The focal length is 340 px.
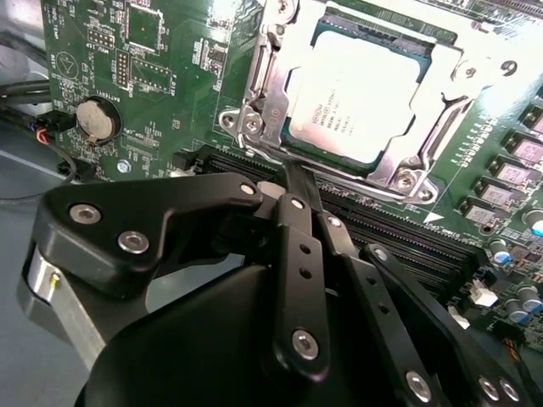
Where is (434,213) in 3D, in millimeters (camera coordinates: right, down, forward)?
(75, 6, 154)

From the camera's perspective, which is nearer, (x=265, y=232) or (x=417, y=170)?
(x=265, y=232)

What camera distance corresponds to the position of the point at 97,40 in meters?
0.153

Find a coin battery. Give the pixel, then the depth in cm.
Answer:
[96,117], 16.7 cm

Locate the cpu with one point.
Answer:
(361, 94)

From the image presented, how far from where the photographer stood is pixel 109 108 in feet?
0.545

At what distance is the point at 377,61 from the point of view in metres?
0.121

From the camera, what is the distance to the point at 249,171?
0.543ft

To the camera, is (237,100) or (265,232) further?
(237,100)

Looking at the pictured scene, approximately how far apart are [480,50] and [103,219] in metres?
0.131

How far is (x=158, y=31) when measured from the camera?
0.144 metres

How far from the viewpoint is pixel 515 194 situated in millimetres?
139

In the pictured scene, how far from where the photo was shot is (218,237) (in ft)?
0.364

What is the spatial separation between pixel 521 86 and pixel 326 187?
8.3 centimetres

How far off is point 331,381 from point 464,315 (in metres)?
0.121

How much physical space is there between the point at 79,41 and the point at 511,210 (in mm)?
209

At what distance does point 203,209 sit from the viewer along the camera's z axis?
96 millimetres

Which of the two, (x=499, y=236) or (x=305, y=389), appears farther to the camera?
(x=499, y=236)

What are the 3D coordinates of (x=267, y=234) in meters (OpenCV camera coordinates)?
(-0.001, 0.011, 0.113)
